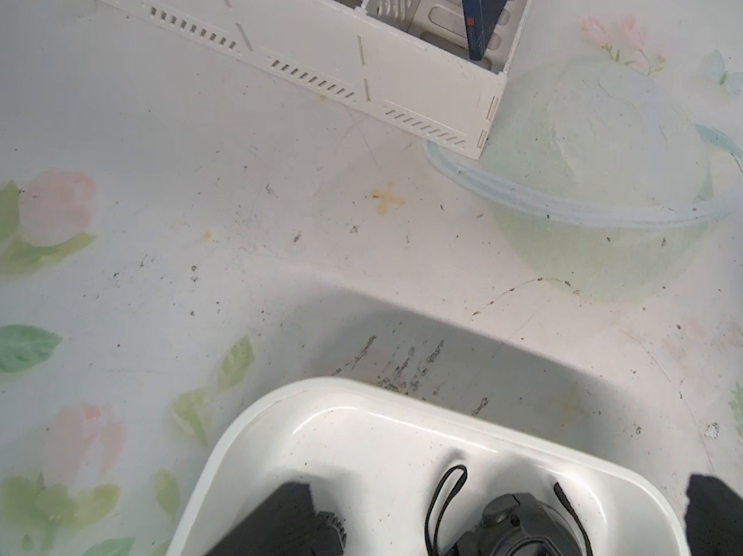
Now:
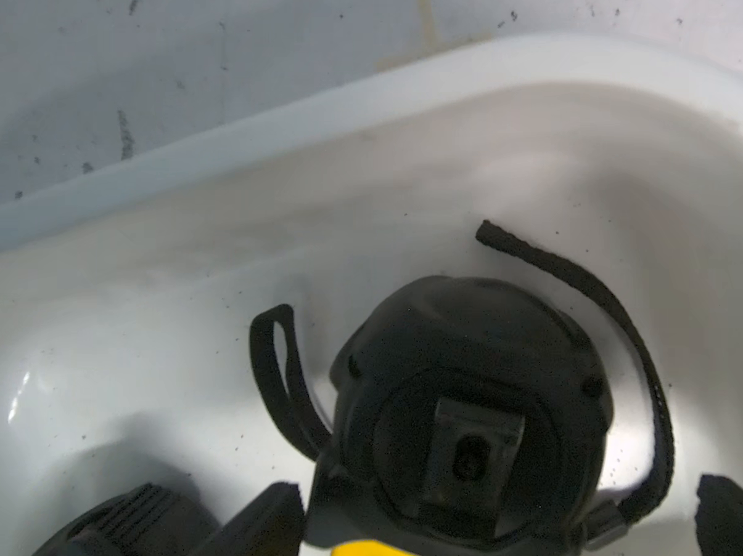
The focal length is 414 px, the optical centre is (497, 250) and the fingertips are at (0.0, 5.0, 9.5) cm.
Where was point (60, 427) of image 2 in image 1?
[297, 450]
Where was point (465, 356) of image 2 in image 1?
[556, 542]
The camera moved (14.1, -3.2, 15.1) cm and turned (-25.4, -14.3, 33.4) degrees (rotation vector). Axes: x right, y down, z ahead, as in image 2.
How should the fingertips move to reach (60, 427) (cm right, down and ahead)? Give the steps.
In image 1: (297, 450)
Lens distortion: small
With the camera's turn undone = (297, 450) rotated by (25.4, 14.3, -33.4) degrees = (494, 291)
Shift in x = 494 − 60 = 434 px
Pixels from centre = 494 − 497 = -3 px
Depth = (focal length × move right − pixels from centre × move ahead) ÷ shift = (414 × 14.1 − (-3) × 15.1) ÷ 434 = (5837.4 − (-45.3)) ÷ 434 = 5882.7 ÷ 434 = 13.6 cm
Right of the camera ≈ -14.4 cm
Down from the camera ≈ 5.4 cm
Offset = (right, down, depth) − fingertips = (-14.4, 5.4, 13.6) − (0.0, 5.0, 9.5) = (-14.4, 0.4, 4.1) cm
Would the fingertips close on that exact spot? no
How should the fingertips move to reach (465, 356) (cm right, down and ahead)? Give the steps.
In image 1: (556, 542)
Lens distortion: small
With the camera's turn undone = (556, 542) rotated by (25.4, 14.3, -33.4) degrees = (741, 245)
Shift in x = 741 − 465 = 276 px
Pixels from centre = 741 − 497 = 244 px
Depth = (focal length × move right − pixels from centre × move ahead) ÷ shift = (414 × 14.1 − 244 × 15.1) ÷ 276 = (5837.4 − 3684.4) ÷ 276 = 2153 ÷ 276 = 7.8 cm
Right of the camera = (x − centre x) × depth ÷ focal length = (465 − 497) × 7.8 ÷ 414 = -0.6 cm
Down from the camera = (y − centre y) × depth ÷ focal length = (356 − 250) × 7.8 ÷ 414 = 2.0 cm
Offset = (right, down, depth) − fingertips = (-0.6, 2.0, 7.8) − (0.0, 5.0, 9.5) = (-0.6, -3.0, -1.7) cm
Would the fingertips close on that exact spot? no
